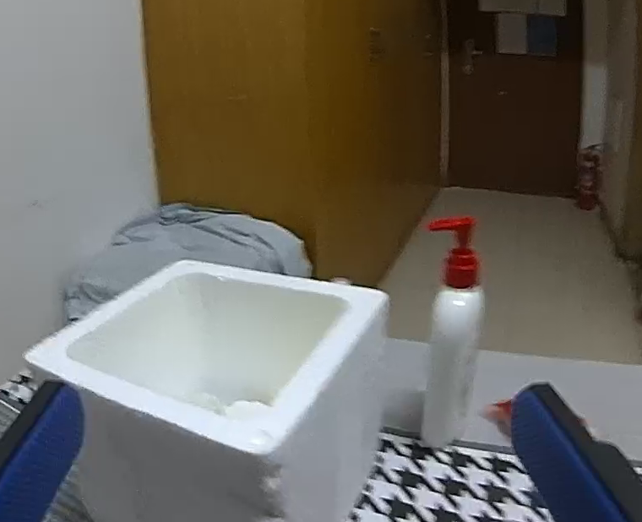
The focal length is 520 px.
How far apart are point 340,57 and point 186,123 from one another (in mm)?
559

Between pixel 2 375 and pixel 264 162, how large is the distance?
1.001 m

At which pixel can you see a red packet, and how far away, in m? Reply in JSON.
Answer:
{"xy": [498, 410], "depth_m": 0.458}

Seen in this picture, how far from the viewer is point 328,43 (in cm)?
151.2

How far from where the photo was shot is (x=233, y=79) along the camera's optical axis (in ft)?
4.890

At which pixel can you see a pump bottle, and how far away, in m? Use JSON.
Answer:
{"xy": [452, 347], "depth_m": 0.388}

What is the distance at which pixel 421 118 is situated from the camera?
294.0 centimetres

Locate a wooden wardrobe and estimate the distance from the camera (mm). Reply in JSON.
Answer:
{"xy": [296, 0], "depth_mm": 1321}

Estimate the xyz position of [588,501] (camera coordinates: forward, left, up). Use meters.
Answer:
(0.075, -0.047, -0.042)

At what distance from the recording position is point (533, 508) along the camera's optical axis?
352 millimetres

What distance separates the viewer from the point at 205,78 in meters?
1.523

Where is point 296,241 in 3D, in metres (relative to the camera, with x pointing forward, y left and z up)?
(1.577, 0.073, 0.060)

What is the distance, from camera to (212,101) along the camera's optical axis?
5.073 feet

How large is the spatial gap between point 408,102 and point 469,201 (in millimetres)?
1183

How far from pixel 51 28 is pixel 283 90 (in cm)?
69.8

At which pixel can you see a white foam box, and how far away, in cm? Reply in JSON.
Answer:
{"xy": [211, 448], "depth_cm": 22.6}

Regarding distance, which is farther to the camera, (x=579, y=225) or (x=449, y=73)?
(x=449, y=73)

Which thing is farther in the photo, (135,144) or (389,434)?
(135,144)

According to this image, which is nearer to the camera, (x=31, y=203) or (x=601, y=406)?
(x=601, y=406)

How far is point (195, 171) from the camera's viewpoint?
5.486 feet

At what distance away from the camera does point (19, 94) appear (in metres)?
1.138
